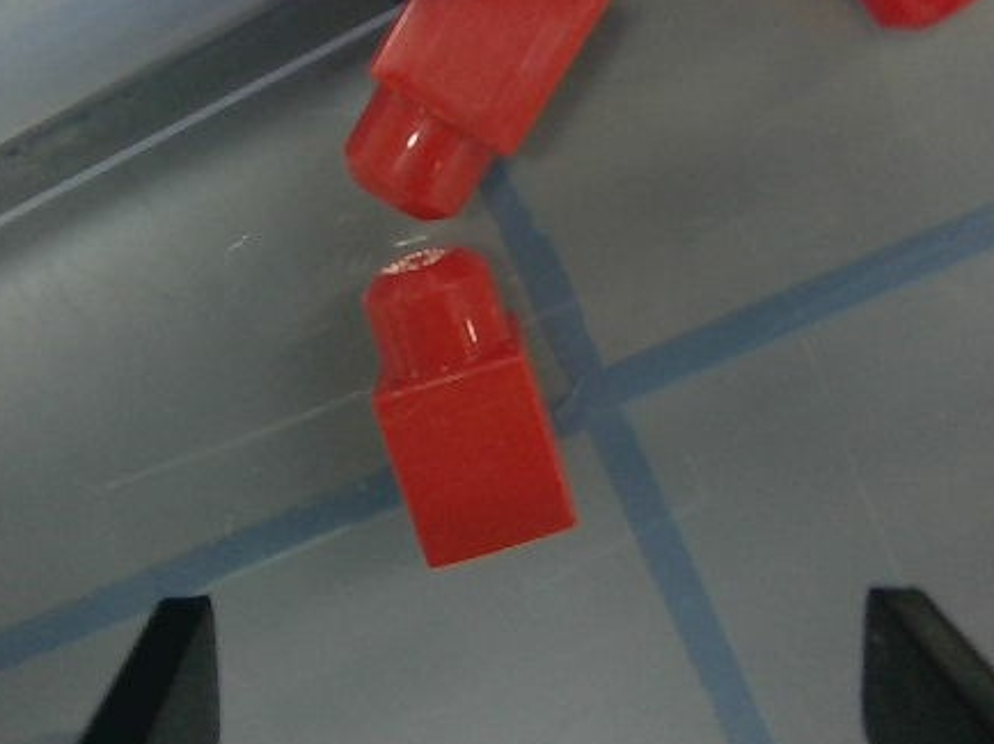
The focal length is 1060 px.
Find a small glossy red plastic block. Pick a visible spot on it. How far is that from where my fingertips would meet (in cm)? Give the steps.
Where the fingertips would meet: pixel (532, 613), depth: about 16.0 cm
Small glossy red plastic block: pixel (468, 426), depth: about 20.1 cm
Forward = object depth - fingertip depth = 20.1 - 16.0 = 4.1 cm
Right of the fingertips: about -0.9 cm
Down from the fingertips: about -2.1 cm
Distance = sqrt(forward^2 + right^2 + down^2) = sqrt(4.1^2 + (-0.9)^2 + (-2.1)^2) = 4.7 cm
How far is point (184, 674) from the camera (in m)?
0.130
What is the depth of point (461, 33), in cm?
19.0
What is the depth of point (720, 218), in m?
0.232
